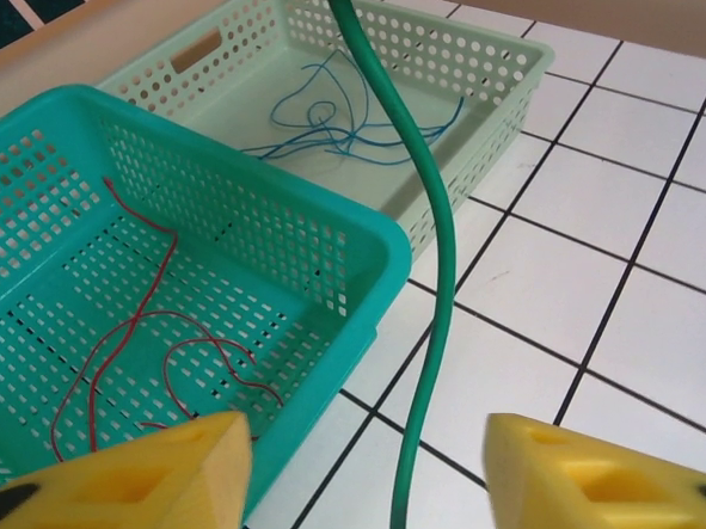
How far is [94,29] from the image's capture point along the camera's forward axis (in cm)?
47.9

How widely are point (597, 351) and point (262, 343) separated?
233 millimetres

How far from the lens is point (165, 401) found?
0.327 m

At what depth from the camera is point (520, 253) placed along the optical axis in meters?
0.366

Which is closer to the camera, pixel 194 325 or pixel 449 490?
pixel 449 490

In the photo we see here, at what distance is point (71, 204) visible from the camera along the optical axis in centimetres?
41.6

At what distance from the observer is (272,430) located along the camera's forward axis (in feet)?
0.670

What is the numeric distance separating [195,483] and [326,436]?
0.816 ft

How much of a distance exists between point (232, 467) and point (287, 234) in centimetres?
24.0

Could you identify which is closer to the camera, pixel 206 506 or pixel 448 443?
pixel 206 506

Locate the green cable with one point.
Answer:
(443, 231)

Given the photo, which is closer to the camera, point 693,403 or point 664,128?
point 693,403

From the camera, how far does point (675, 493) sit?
0.061 meters

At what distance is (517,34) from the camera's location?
543 mm

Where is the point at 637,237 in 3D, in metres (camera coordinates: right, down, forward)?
(0.222, -0.021, 0.362)

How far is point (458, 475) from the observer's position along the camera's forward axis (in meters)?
0.280

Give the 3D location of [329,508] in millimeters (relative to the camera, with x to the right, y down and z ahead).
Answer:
(-14, 144, 279)

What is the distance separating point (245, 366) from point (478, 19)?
49.4 cm
